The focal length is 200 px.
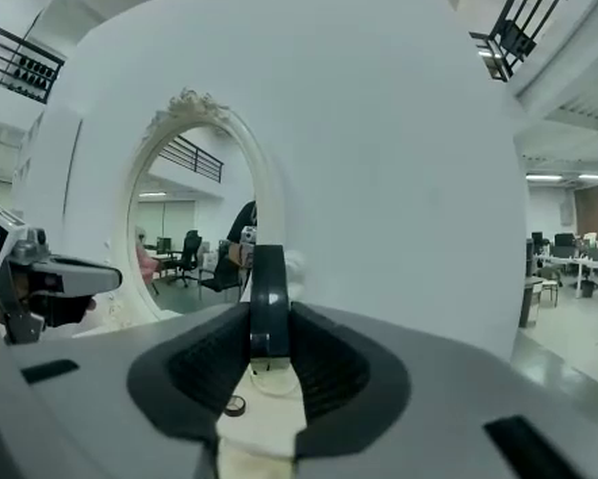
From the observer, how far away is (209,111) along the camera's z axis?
411 mm

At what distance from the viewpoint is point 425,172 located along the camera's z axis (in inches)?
14.76

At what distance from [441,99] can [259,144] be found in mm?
436

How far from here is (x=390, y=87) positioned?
0.373 meters

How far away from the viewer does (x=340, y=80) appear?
1.264 feet

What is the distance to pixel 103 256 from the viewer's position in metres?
0.506

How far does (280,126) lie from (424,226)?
36.6 cm

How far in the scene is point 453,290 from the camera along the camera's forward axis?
37.7cm

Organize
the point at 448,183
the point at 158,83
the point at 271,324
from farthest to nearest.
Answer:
the point at 158,83
the point at 448,183
the point at 271,324

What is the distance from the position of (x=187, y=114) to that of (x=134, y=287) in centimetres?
53.0

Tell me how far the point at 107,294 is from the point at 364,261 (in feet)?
2.523

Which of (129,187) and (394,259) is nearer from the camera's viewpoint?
(394,259)

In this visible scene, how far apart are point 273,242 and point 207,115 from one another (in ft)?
1.186

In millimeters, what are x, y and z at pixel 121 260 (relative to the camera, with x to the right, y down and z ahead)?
(-534, 84, 492)

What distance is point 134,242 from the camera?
532mm

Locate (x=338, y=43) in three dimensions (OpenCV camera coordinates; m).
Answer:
(0.121, -0.488, 0.381)

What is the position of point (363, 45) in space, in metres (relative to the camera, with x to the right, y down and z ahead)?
(0.182, -0.476, 0.373)

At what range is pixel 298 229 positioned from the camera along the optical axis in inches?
16.22

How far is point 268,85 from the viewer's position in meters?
0.405

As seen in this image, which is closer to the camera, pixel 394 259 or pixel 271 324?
pixel 271 324

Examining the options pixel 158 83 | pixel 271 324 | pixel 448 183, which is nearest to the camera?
pixel 271 324

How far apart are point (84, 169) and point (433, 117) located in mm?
1207
